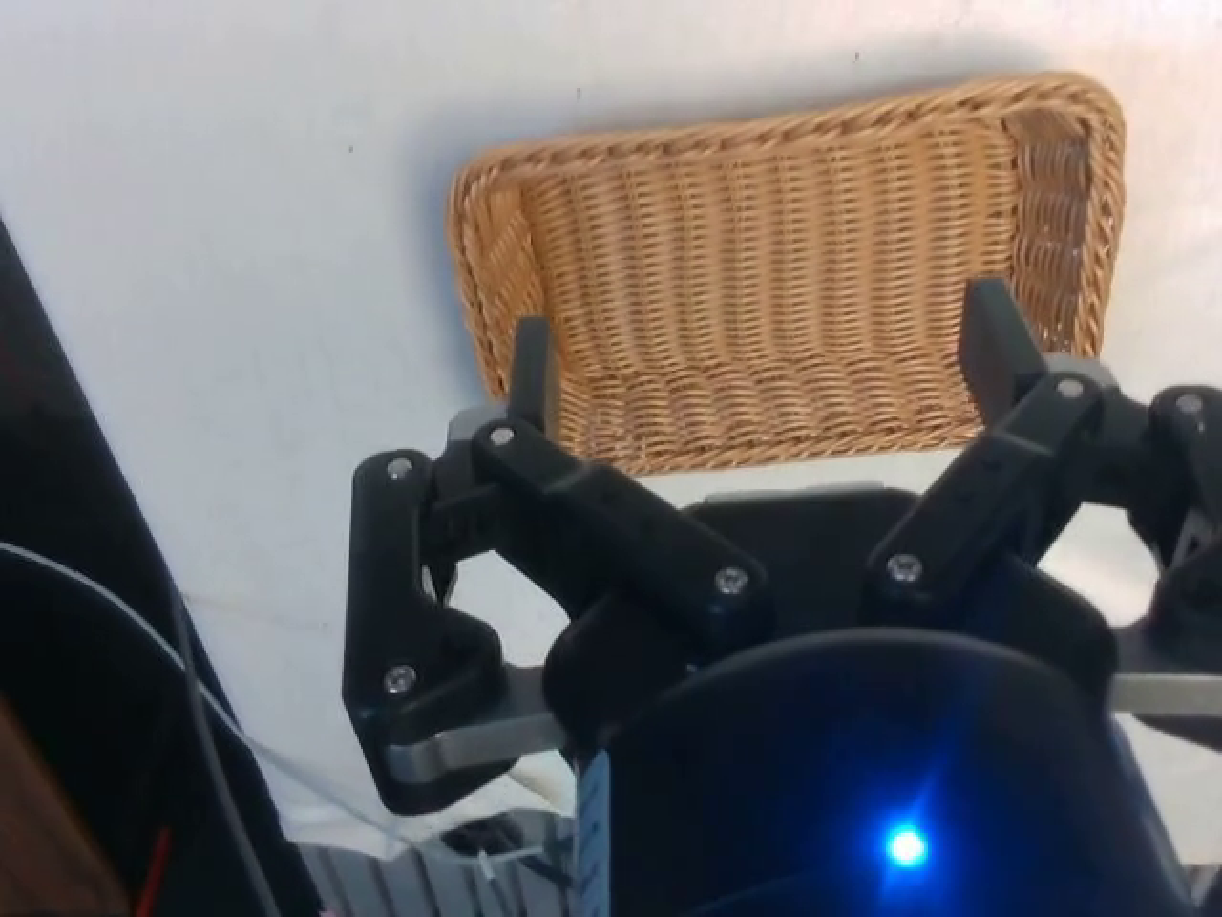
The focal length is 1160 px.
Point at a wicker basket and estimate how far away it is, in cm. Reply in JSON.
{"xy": [791, 270], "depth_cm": 59.3}
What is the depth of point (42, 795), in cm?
107.7
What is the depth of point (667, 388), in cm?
63.5
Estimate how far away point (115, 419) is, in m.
0.679
